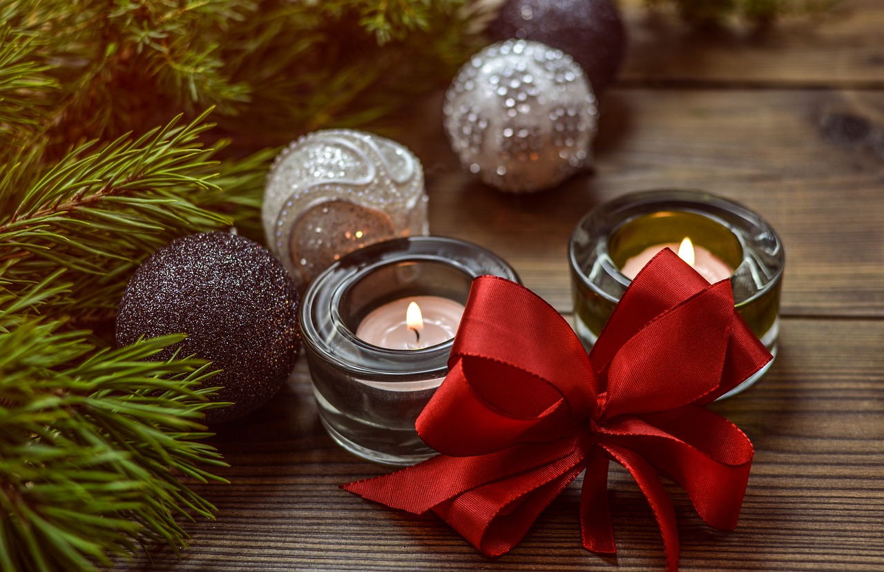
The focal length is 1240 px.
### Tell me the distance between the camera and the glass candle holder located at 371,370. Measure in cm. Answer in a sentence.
The camera sees the glass candle holder located at 371,370 at a depth of 38.1 cm.

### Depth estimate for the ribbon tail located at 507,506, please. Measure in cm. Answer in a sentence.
From the lens, the ribbon tail located at 507,506 is about 37.4 cm away.

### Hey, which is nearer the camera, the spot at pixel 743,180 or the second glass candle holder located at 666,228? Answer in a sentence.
Of the spot at pixel 743,180 and the second glass candle holder located at 666,228, the lower depth value goes to the second glass candle holder located at 666,228.

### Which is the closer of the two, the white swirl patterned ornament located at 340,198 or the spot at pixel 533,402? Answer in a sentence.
When the white swirl patterned ornament located at 340,198 and the spot at pixel 533,402 are compared by distance to the camera, the closer is the spot at pixel 533,402.

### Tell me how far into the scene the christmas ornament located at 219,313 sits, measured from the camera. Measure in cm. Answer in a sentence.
In this image, the depth of the christmas ornament located at 219,313 is roughly 38.6 cm.

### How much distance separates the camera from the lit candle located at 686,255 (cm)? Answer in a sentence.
Seen from the camera, the lit candle located at 686,255 lies at a depth of 41.9 cm.

